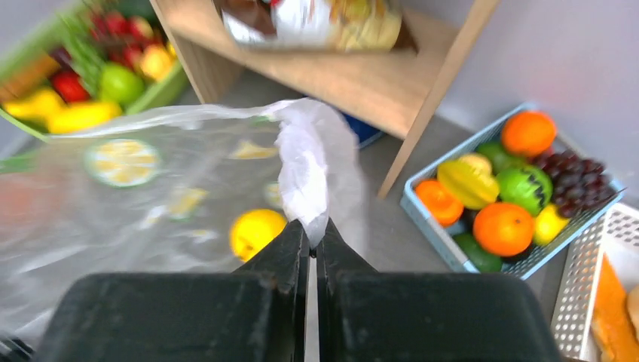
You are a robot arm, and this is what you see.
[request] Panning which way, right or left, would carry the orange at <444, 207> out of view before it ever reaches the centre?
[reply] left
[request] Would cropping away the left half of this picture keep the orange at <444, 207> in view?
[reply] yes
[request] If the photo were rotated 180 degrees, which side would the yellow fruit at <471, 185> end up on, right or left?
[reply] left
